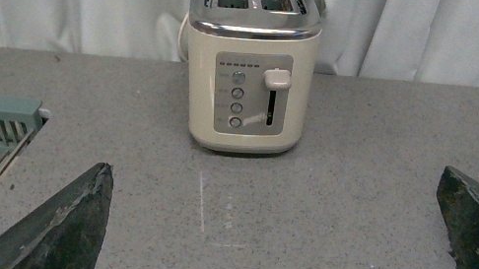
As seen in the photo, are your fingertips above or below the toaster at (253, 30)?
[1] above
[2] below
2
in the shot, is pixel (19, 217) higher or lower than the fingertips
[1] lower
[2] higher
1
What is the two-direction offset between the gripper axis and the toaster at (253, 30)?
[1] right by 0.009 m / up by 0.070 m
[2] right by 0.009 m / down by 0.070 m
2
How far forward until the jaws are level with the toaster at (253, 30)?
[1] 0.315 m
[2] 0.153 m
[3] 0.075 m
1
